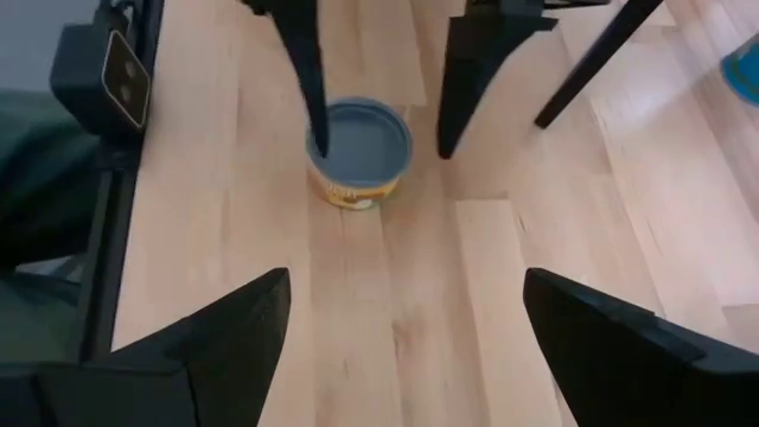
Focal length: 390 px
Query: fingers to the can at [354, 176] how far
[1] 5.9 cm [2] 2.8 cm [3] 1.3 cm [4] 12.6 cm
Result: 4
